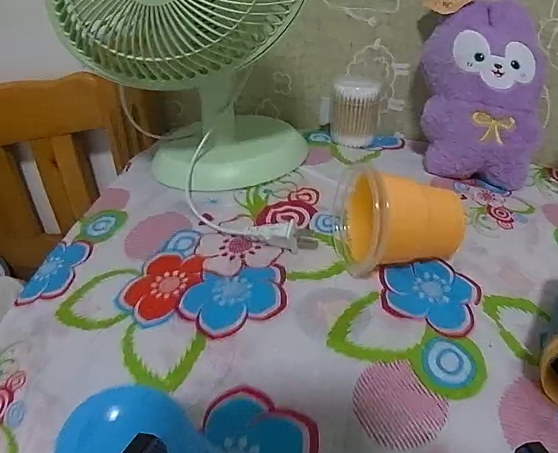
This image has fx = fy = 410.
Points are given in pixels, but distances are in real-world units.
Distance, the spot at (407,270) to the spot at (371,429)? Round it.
Approx. 5in.
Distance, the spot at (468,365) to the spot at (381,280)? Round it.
Approx. 4in.
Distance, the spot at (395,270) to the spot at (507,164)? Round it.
Approx. 8in.
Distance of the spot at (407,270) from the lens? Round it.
Approx. 12in.
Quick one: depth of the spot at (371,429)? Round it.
Approx. 7in.
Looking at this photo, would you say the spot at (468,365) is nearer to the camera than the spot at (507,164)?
Yes.
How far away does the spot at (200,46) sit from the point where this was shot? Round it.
Approx. 12in.
